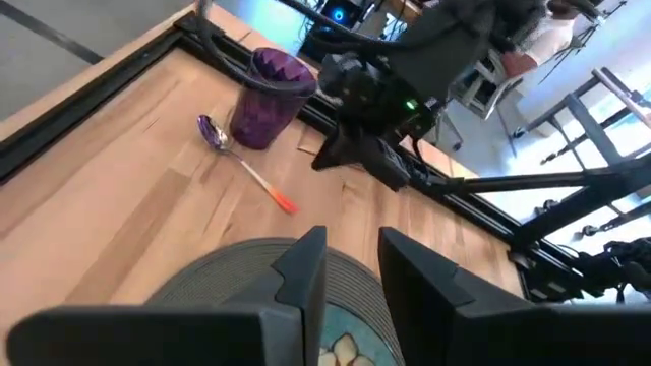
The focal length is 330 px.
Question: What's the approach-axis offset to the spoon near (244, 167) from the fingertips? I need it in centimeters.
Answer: Something like 31.9 centimeters.

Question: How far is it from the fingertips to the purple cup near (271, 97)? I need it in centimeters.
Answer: I'd put it at 31.9 centimeters.

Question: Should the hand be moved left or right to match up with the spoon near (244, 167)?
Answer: Left for the spoon near (244, 167).

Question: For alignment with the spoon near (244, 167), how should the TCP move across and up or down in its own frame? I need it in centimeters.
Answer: Move the gripper 12.1 centimeters to the left and 7.0 centimeters down.

